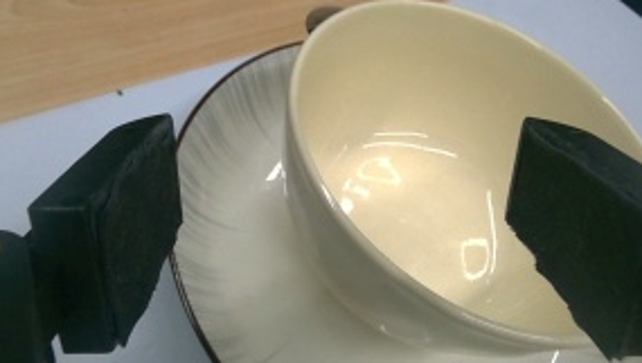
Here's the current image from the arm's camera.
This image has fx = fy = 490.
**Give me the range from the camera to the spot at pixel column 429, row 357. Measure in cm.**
Roughly 17.3 cm.

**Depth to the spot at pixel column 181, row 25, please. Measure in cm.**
About 27.0 cm from the camera.

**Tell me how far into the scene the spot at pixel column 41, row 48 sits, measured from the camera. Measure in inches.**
9.1 in.

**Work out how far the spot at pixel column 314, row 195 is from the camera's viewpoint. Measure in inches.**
4.6 in.

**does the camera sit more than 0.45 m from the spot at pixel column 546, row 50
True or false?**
False

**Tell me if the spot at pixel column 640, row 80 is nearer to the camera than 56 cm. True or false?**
True

